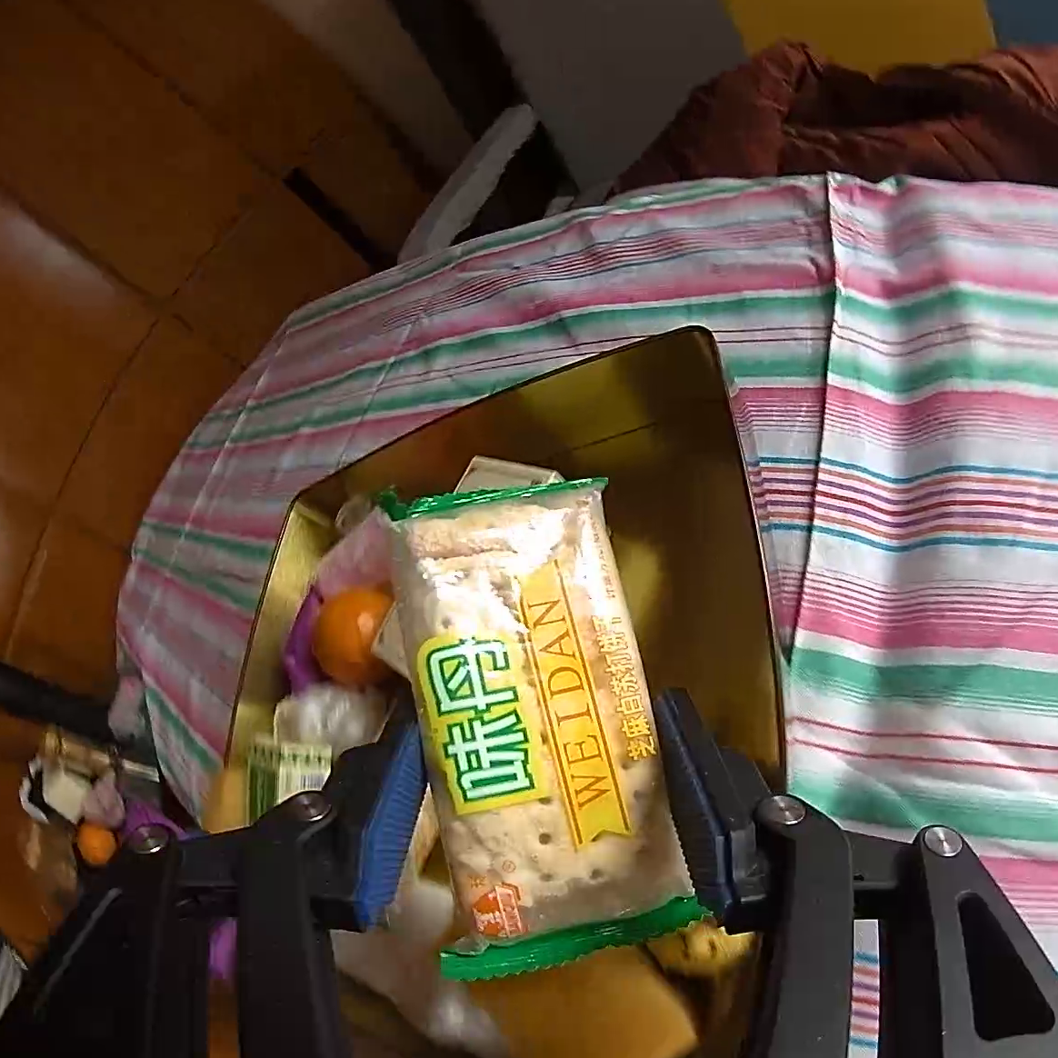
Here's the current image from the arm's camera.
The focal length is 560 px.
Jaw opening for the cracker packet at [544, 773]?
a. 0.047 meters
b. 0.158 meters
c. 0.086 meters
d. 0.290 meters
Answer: a
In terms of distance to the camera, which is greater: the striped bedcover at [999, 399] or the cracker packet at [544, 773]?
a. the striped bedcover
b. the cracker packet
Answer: a
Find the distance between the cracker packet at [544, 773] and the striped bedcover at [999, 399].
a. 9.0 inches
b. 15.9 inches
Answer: a
